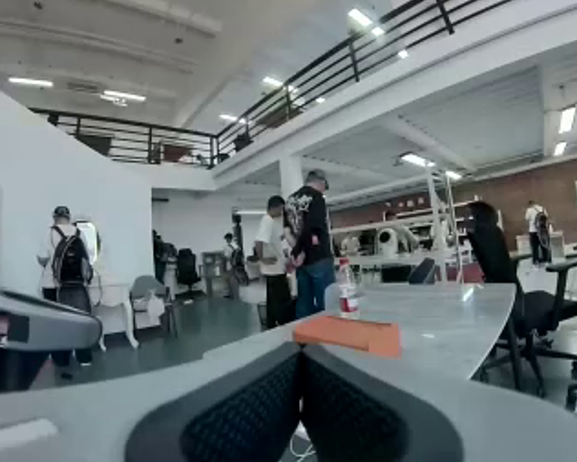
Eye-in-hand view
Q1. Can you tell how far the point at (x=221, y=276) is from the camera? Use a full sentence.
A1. Seen from the camera, the point at (x=221, y=276) lies at a depth of 5.991 m.

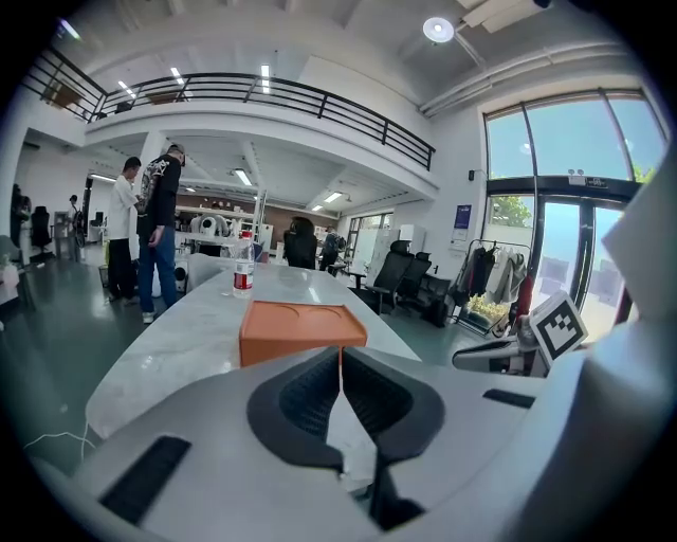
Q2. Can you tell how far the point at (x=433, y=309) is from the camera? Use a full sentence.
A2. Seen from the camera, the point at (x=433, y=309) lies at a depth of 2.454 m.

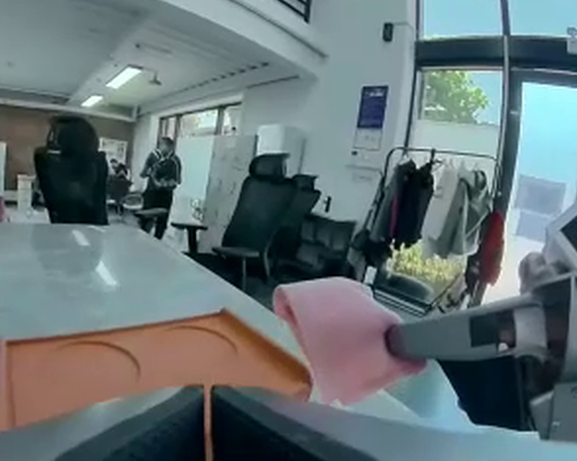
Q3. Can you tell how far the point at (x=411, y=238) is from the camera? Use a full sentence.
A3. Seen from the camera, the point at (x=411, y=238) lies at a depth of 2.676 m.

